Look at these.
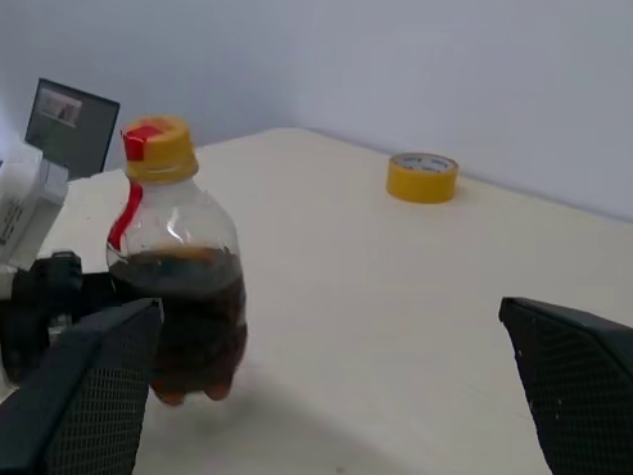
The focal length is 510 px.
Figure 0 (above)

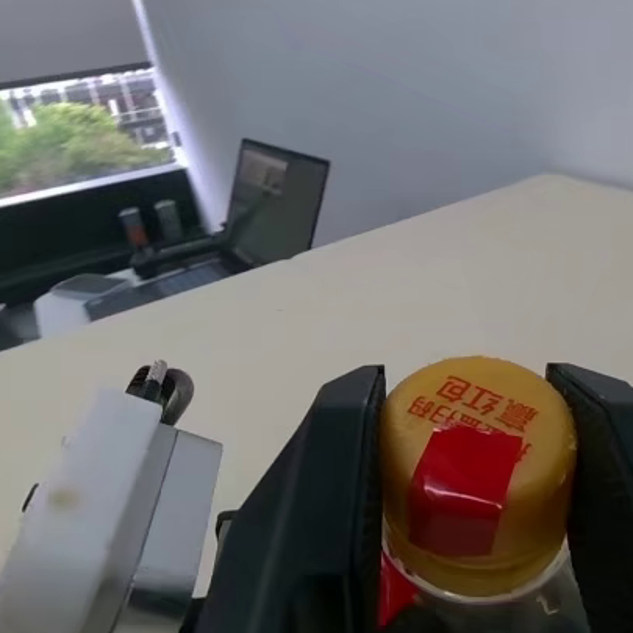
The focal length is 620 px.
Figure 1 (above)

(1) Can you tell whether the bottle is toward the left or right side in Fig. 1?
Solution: Right.
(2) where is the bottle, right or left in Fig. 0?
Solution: Left.
